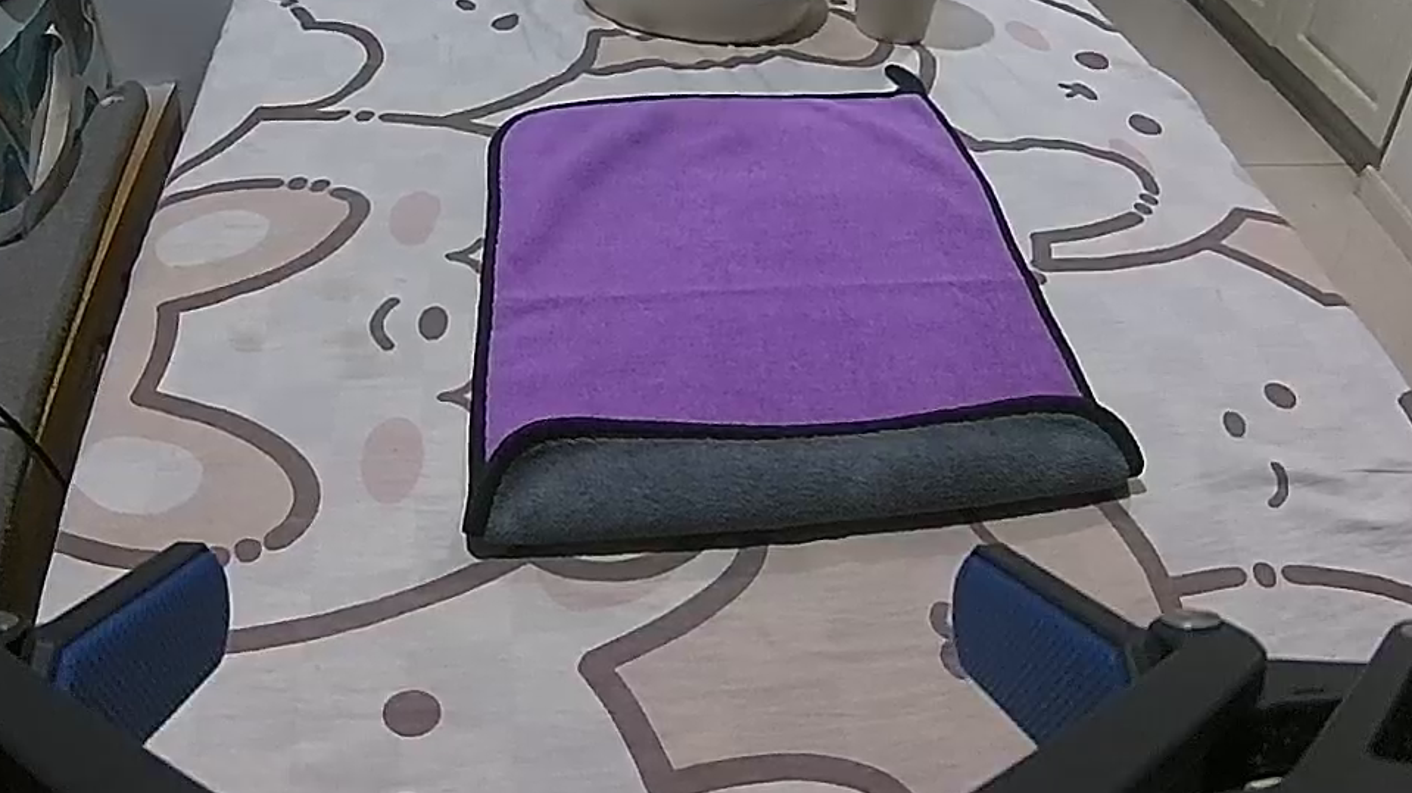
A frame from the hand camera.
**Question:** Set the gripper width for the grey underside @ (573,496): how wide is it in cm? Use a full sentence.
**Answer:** The physical width of the grey underside @ (573,496) comes out to 4.2 centimetres.

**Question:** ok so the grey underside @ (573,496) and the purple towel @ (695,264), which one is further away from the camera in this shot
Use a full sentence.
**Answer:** Seen from the camera, of the grey underside @ (573,496) and the purple towel @ (695,264) the further one is the purple towel.

